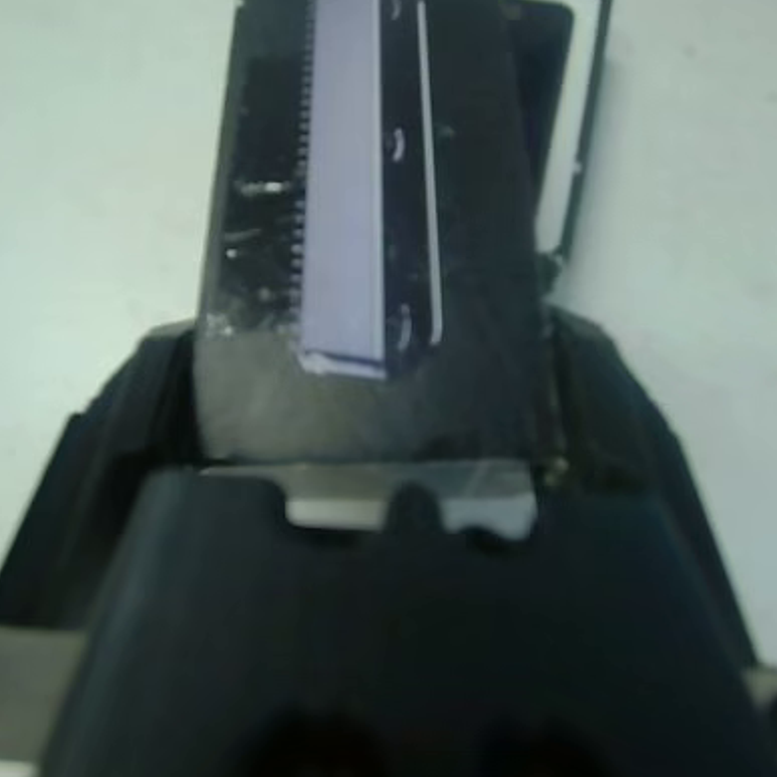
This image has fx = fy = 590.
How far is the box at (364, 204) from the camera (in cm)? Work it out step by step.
Real span ~ 5.3 cm
Edge pixels: (214, 205), (531, 203)
Apparent span = sqrt((531 - 214)**2 + (205 - 203)**2) = 317 px
Distance = focal length * real span / apparent span = 590 * 5.3 / 317 = 9.9 cm
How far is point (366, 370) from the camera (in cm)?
8.9
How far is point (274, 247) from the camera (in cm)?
9.7
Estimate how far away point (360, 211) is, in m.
0.098
